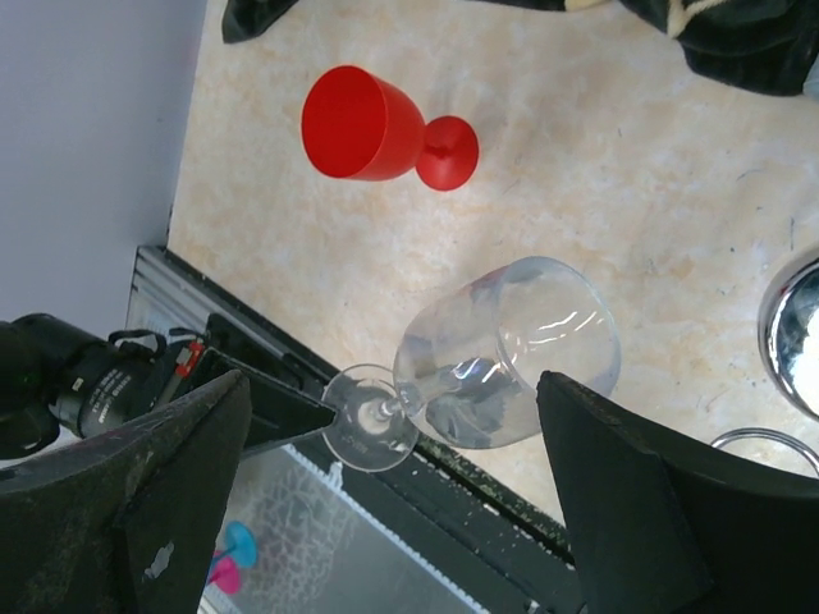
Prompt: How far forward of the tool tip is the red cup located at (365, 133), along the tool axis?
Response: around 255 millimeters

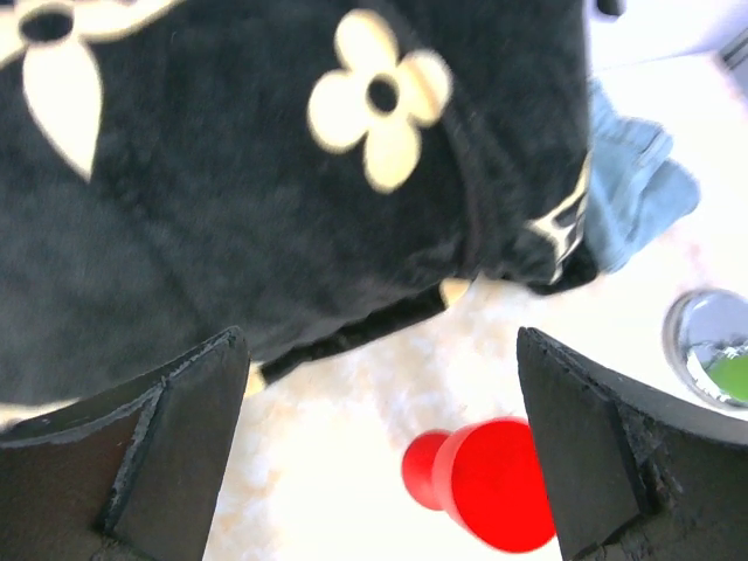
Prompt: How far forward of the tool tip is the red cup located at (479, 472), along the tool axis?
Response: around 14 millimeters

